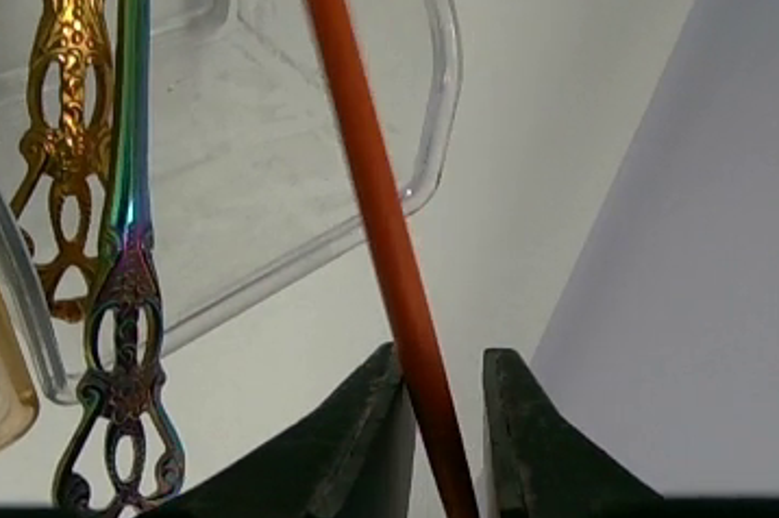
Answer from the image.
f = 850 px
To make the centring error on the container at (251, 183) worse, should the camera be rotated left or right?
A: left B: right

B

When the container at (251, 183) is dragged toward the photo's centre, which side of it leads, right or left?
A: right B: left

A

